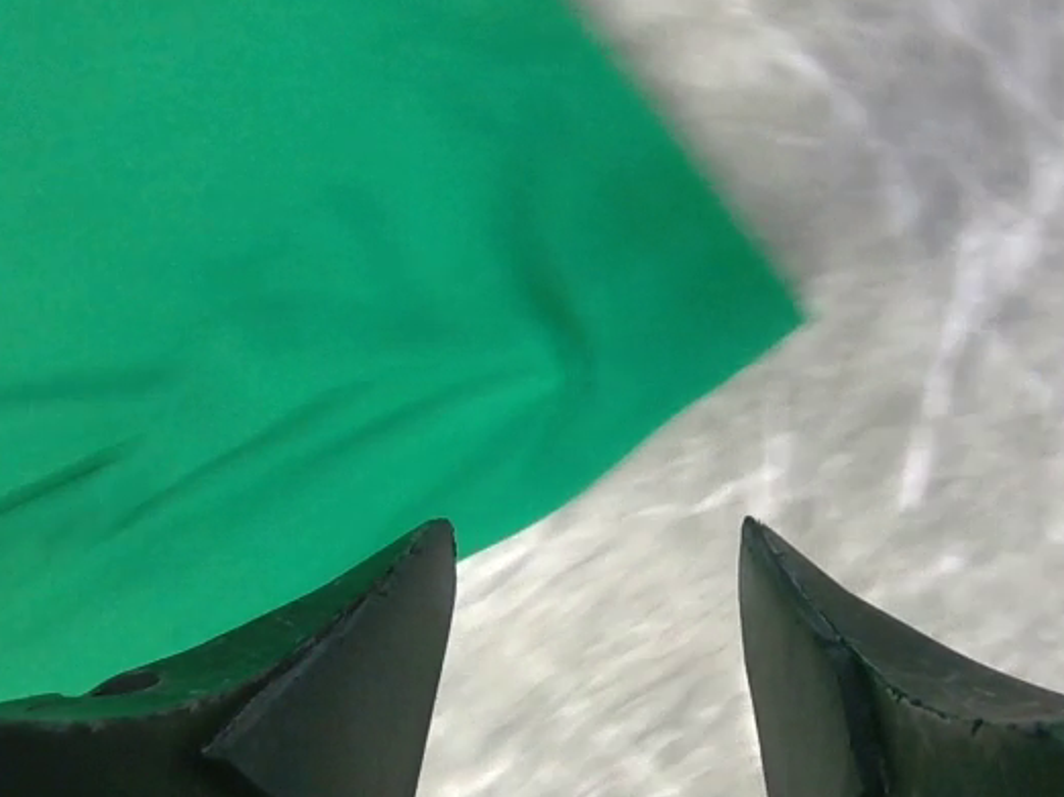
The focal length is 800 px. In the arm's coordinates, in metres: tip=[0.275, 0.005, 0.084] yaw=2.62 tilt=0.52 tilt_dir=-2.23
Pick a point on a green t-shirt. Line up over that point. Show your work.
Green t-shirt: pixel (259, 263)
Where the gripper would land: (583, 408)
Error right in the picture ~ -0.081 m
Error up in the picture ~ 0.041 m
Picture right, in the arm's axes = (cos(yaw), sin(yaw)) = (cos(2.62), sin(2.62)) = (-0.867, 0.498)
Picture up, in the arm's axes = (-sin(yaw), cos(yaw)) = (-0.498, -0.867)
Move = error right * picture right + error up * picture up = -0.081 * (-0.867, 0.498) + 0.041 * (-0.498, -0.867) = (0.050, -0.076) m
Target = tip + move = (0.275, 0.005) + (0.050, -0.076) = (0.325, -0.071) m
Distance to move = sqrt(0.050**2 + (-0.076)**2) = 0.091 m
Lined up before moving (within 0.02 m)? 0.091 >= 0.02, so no
